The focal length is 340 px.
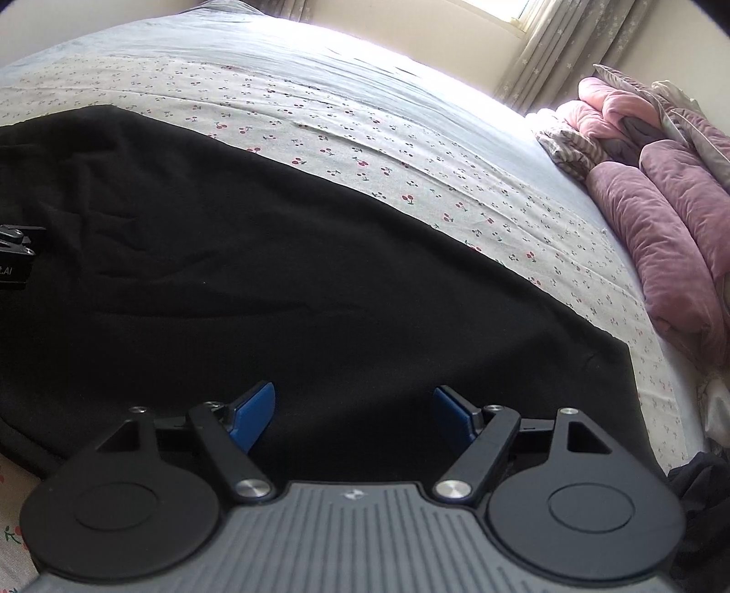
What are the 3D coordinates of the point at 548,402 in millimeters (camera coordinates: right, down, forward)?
(143, 66, 219)

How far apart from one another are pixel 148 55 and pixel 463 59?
2.055 metres

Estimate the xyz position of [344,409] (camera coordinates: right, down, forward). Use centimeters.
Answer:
(-0.5, 4.8, 16.8)

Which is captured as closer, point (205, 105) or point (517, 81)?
point (205, 105)

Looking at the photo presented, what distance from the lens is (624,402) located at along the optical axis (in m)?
0.256

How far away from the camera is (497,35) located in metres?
1.506

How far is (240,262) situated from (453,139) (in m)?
0.459

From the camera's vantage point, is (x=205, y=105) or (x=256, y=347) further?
(x=205, y=105)

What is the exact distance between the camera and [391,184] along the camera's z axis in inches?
12.70

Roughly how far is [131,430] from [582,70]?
2.563 meters

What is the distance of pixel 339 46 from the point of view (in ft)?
2.607

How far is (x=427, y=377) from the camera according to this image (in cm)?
19.6

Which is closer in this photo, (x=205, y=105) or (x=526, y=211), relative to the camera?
(x=205, y=105)

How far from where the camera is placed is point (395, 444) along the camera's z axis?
16.7 centimetres

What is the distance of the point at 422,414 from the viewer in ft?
0.593

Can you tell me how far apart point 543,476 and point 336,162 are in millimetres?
323

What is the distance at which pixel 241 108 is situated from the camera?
33.2 centimetres

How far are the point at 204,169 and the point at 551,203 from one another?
53.8 cm

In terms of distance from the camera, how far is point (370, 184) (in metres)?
0.309

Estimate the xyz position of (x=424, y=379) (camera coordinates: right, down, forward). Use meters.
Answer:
(0.040, 0.038, 0.194)

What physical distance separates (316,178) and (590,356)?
0.300m

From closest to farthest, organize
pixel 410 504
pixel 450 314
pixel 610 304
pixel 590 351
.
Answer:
pixel 410 504
pixel 450 314
pixel 590 351
pixel 610 304

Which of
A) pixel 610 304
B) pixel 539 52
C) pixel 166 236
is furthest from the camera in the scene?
pixel 539 52
